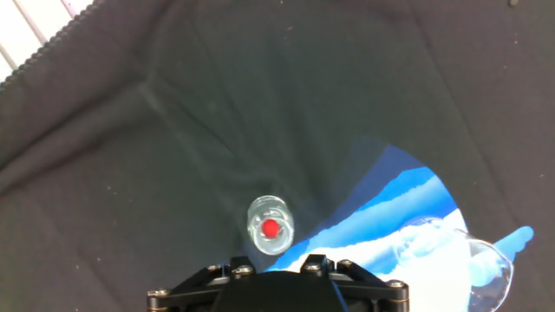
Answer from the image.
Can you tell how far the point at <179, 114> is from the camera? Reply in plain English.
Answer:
41.0 cm.
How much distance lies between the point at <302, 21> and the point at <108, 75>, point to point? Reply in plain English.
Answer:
That's roughly 20.5 cm.
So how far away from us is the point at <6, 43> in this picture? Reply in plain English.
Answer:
Somewhere near 38.6 cm.
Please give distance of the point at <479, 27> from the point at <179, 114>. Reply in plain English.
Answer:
About 33.6 cm.
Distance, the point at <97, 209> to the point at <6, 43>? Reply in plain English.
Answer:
18.7 cm or so.
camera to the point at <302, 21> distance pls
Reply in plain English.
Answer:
About 40.8 cm.
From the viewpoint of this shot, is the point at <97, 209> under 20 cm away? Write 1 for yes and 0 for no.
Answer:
0
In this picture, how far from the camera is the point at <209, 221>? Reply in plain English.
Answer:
That's 43.2 cm.
